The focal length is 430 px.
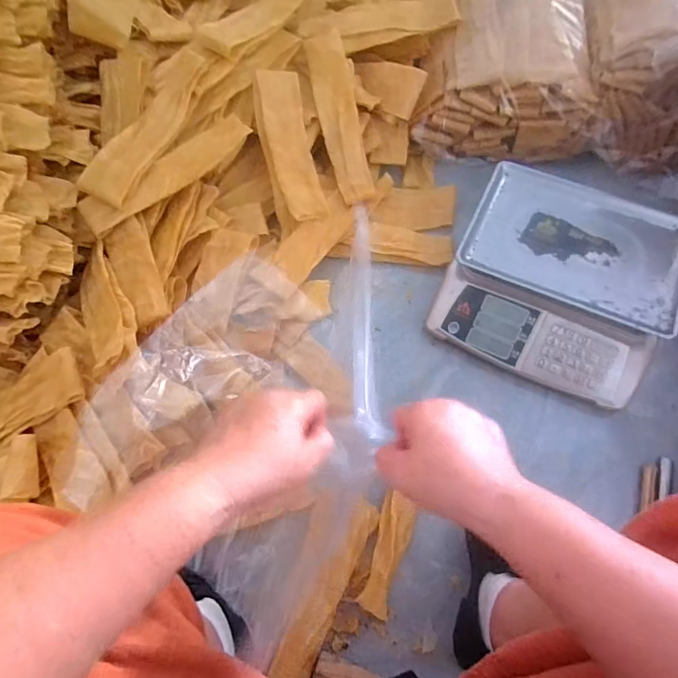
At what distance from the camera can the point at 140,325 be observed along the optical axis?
668mm

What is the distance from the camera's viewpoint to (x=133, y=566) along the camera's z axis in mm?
230

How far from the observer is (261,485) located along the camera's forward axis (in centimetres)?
28.8

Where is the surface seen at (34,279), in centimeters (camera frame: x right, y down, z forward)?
(-46.3, -9.0, 66.1)

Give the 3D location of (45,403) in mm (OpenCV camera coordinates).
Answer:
(-432, 94, 639)

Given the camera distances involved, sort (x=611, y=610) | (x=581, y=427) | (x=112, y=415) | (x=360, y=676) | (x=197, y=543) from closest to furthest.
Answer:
(x=611, y=610)
(x=197, y=543)
(x=360, y=676)
(x=112, y=415)
(x=581, y=427)

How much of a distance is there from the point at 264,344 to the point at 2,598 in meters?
0.547

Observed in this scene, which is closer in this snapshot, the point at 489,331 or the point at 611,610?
the point at 611,610

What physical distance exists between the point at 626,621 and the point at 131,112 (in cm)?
96.3

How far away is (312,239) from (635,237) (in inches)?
21.57

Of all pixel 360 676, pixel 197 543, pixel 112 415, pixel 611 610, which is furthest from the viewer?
pixel 112 415

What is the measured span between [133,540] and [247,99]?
33.40 inches

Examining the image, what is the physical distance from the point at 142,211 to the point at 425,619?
76.9cm

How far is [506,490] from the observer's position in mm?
262

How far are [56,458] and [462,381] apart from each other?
633 millimetres

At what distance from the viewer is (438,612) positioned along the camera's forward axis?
23.72 inches

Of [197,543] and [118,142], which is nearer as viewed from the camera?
[197,543]

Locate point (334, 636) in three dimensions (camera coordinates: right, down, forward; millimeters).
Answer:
(-6, 404, 591)

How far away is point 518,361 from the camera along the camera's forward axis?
0.712 metres

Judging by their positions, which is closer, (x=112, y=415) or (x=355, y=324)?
(x=112, y=415)

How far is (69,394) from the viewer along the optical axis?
626mm

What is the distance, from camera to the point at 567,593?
0.728ft

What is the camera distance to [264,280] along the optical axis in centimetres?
74.2
